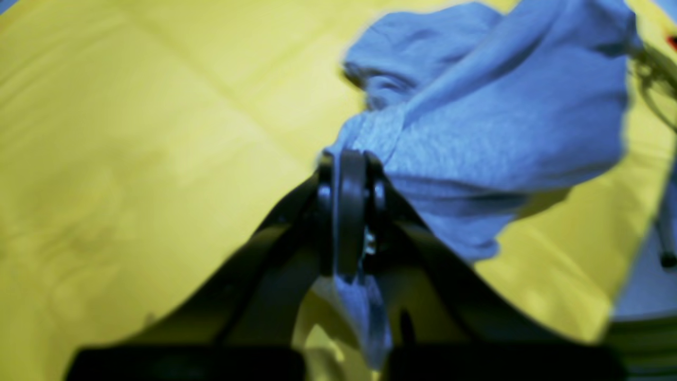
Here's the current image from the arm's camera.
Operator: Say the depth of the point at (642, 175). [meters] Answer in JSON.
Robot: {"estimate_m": 0.315}
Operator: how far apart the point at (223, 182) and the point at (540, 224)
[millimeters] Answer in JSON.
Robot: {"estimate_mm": 292}
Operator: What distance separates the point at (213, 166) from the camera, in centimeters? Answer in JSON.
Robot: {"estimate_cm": 24.8}
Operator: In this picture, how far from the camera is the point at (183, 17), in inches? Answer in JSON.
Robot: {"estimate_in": 12.0}
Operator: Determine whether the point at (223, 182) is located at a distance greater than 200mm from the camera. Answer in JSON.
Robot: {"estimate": true}
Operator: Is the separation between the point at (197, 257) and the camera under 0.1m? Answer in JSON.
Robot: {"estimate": false}
